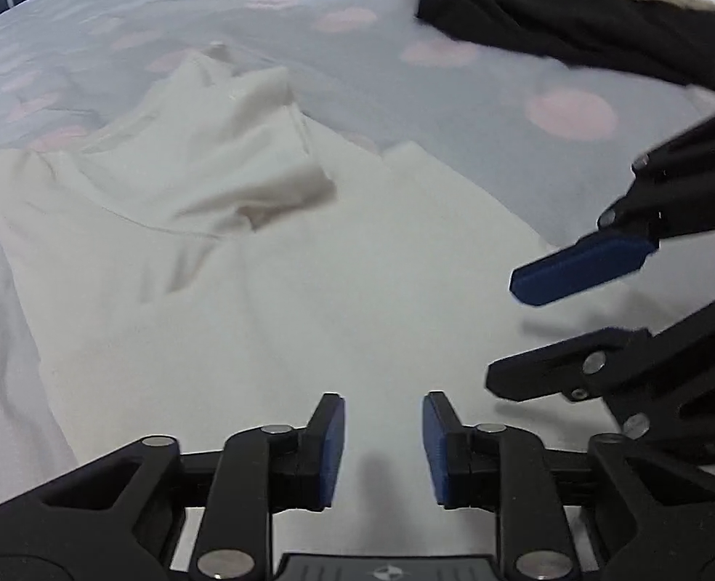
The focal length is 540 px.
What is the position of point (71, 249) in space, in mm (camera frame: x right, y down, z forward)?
(-180, -25, 308)

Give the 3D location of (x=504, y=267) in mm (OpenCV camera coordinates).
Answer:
(73, -12, 266)

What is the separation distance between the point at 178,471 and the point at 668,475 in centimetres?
8.6

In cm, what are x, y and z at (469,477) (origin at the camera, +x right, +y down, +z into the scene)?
(2.2, 3.7, 10.2)

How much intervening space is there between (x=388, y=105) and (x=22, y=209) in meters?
0.273

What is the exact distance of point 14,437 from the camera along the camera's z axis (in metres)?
0.225

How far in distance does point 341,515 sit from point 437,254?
142 millimetres

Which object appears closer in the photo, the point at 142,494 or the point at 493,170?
the point at 142,494

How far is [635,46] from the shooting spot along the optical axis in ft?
1.297

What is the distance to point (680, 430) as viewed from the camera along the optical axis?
10.7 centimetres

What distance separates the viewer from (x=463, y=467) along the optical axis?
0.338ft

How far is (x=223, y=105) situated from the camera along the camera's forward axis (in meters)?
0.357

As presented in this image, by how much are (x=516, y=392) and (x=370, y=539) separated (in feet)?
0.245

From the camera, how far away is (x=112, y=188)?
1.096ft

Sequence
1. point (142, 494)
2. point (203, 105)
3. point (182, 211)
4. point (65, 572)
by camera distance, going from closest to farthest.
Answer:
point (65, 572), point (142, 494), point (182, 211), point (203, 105)

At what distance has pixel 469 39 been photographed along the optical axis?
0.454m

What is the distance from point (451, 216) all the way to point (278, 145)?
0.124 m

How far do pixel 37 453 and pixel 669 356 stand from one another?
258mm

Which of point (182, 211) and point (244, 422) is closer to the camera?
point (244, 422)

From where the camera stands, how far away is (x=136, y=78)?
51.2cm

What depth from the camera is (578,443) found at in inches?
7.59

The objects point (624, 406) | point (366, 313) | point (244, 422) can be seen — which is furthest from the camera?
point (366, 313)
